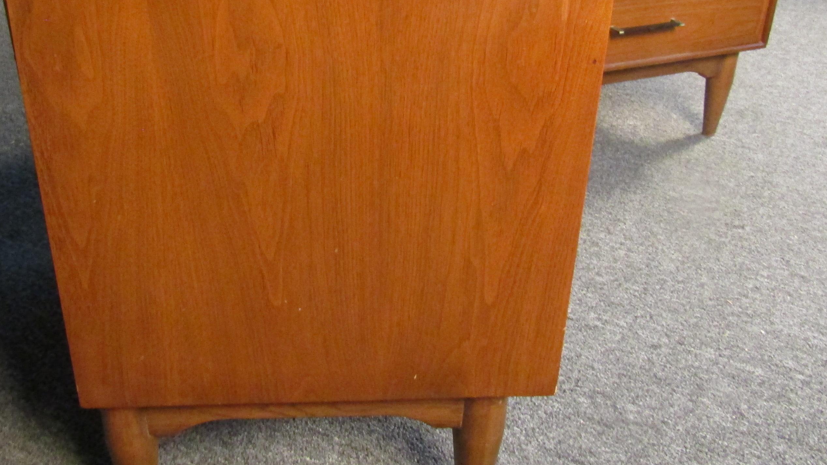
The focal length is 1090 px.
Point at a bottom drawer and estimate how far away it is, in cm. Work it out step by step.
Location: (697, 17)
Edges: (609, 37), (768, 1)
Apparent span = √((768 − 609)² + (37 − 1)²) = 163 px
Actual span ≈ 28.1 cm
Depth = focal length × actual span ÷ apparent span = 1090 × 28.1 ÷ 163 = 187.9 cm
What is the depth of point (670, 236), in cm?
176.7
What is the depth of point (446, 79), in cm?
102.0
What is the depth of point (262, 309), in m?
1.104
